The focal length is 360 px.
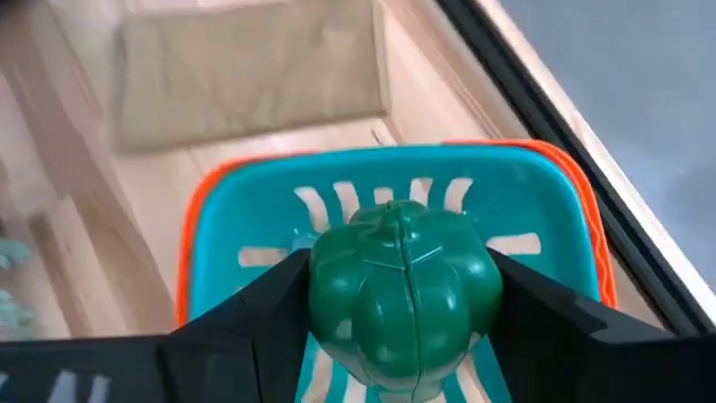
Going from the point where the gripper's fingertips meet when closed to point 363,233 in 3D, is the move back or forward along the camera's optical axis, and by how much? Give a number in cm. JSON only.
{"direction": "back", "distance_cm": 2.1}

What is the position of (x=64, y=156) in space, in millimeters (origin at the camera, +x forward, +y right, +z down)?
(315, -265, -40)

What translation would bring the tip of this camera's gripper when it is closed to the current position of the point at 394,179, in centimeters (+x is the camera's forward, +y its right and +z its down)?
(11.9, 0.8, -3.3)

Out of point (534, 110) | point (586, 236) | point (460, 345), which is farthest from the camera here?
point (534, 110)

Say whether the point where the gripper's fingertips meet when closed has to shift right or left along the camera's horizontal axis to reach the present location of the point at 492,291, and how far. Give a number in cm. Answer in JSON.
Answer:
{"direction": "right", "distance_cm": 1.9}

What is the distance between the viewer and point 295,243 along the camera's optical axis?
0.282 m

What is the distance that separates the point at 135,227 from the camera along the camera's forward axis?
11.83 inches

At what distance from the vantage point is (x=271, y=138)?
0.995ft

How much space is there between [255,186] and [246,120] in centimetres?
11.7

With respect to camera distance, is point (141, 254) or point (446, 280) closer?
point (446, 280)

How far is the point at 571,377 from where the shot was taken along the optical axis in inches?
2.51

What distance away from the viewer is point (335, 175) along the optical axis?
0.216 metres

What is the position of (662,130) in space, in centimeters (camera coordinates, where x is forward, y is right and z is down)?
(27.8, 23.0, -5.6)

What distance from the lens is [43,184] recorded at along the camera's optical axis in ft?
1.025

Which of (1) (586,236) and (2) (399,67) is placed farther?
(2) (399,67)

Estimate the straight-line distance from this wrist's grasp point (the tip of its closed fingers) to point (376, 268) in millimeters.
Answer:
29

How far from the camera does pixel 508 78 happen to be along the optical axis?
0.960 ft

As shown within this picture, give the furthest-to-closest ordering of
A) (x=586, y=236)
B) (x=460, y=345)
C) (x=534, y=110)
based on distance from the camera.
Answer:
(x=534, y=110) > (x=586, y=236) > (x=460, y=345)

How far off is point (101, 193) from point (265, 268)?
0.536ft

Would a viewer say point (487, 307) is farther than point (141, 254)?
No

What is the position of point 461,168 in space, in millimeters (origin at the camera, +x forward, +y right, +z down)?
(207, 55, -19)

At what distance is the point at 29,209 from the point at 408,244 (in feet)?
1.232

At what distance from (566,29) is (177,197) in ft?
1.151

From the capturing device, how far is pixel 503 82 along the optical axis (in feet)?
0.963

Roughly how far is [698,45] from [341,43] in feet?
0.933

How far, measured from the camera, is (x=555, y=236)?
21.4cm

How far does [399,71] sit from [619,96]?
0.175 metres
